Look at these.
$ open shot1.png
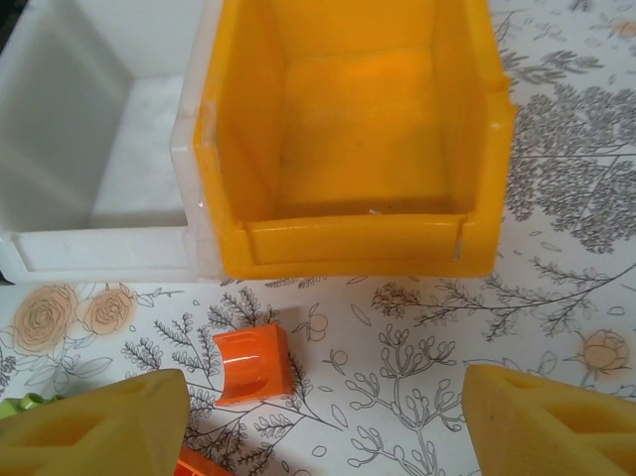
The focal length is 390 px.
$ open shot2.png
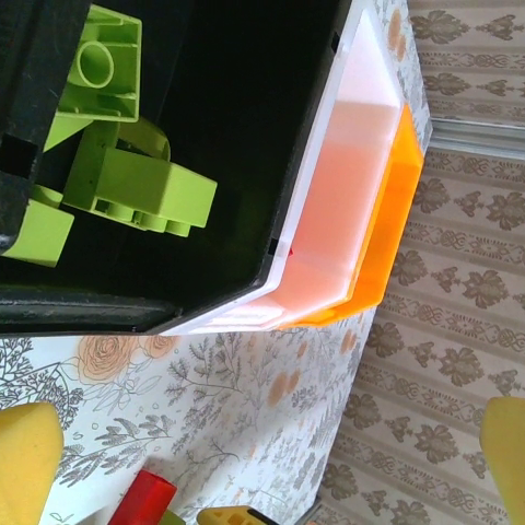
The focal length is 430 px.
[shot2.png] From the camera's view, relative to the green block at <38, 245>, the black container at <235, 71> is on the right.
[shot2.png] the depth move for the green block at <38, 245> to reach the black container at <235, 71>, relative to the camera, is farther
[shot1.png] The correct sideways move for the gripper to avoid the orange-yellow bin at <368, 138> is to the left.
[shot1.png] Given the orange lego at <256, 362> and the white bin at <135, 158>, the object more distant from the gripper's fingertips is the white bin.
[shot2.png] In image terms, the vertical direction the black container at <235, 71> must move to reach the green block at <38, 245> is down.
